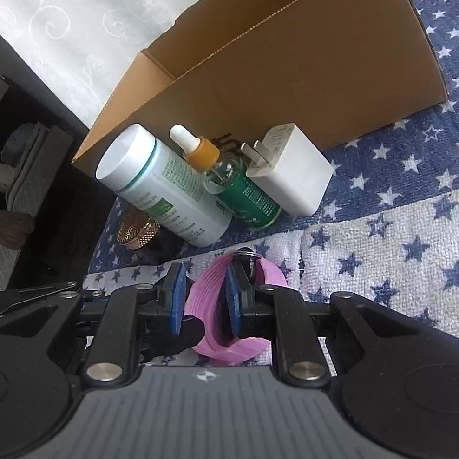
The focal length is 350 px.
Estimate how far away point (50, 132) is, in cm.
218.8
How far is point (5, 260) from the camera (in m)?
1.670
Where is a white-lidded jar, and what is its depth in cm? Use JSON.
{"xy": [138, 166], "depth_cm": 23.5}
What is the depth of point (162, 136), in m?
0.266
